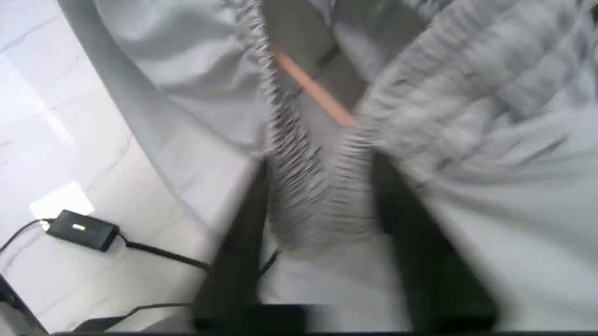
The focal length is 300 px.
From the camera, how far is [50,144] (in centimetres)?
126.3

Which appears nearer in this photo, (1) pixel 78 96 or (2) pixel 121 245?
(2) pixel 121 245

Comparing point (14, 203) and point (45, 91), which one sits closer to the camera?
point (14, 203)

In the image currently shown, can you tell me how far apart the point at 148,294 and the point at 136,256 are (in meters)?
0.147

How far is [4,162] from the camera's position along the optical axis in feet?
3.880

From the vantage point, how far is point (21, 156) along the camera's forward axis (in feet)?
3.975

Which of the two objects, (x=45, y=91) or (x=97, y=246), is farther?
(x=45, y=91)

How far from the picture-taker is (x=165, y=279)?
1061 millimetres

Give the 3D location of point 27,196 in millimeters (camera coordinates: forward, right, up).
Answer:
(1133, -1041, -125)

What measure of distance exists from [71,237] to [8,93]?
82.0cm

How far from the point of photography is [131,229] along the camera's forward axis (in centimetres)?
113.6

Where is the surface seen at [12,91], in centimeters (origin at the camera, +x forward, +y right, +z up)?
(136.7, -132.1, 33.5)

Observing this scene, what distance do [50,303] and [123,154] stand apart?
602 millimetres

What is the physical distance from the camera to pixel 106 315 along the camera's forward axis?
0.977 metres

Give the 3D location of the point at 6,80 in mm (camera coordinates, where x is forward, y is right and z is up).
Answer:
(1389, -1373, 388)

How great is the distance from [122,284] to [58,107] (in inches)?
35.37

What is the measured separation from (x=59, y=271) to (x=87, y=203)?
0.259m

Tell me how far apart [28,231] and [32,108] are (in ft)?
1.973

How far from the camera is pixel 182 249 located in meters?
1.117

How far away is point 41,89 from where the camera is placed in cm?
140.3

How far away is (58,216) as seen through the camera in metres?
1.115
